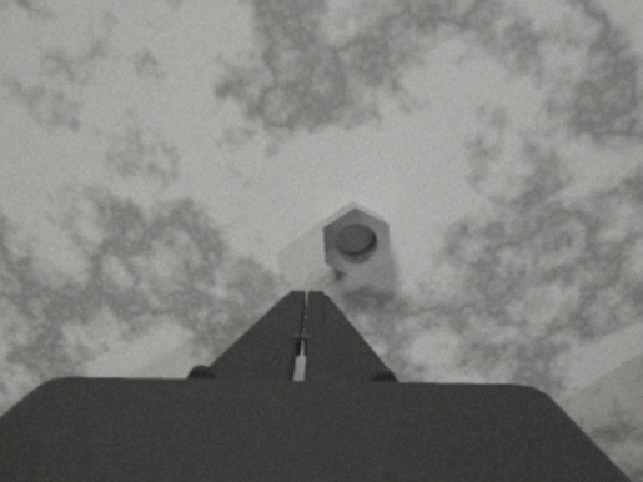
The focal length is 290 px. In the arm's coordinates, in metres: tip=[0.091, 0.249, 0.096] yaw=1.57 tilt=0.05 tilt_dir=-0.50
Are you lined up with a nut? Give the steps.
Nut: at (360, 257)
Spot straight below the gripper: (310, 275)
Offset right in the image ≈ 0.021 m
Offset up in the image ≈ 0.012 m
Image right, in the arm's axes = (cos(yaw), sin(yaw)) = (cos(1.57), sin(1.57)) = (0.001, 1.000)
Image up, in the arm's axes = (-sin(yaw), cos(yaw)) = (-1.000, 0.001)
Move = offset right × image right + offset up × image up = 0.021 × (0.001, 1.000) + 0.012 × (-1.000, 0.001) = (-0.012, 0.021) m
Goal = tip + move = (0.091, 0.249) + (-0.012, 0.021) = (0.079, 0.270) m
Length of the move = √((-0.012)² + 0.021²) = 0.024 m
Lined up (within 0.02 m)? 0.024 ≥ 0.02, so no
